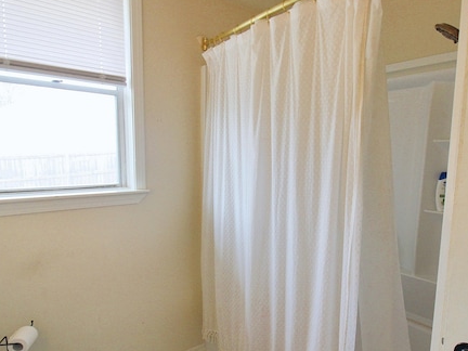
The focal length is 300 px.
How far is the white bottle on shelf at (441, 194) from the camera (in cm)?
184.5
